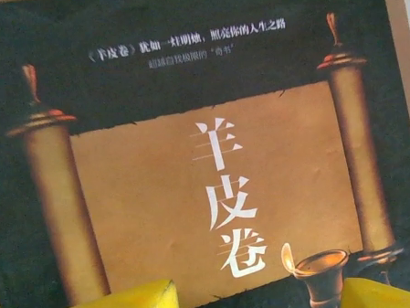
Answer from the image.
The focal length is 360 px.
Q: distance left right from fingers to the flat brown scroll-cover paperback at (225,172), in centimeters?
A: Probably 1.0 centimeters left.
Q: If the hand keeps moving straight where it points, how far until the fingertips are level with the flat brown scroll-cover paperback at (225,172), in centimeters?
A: Around 2.7 centimeters to go.
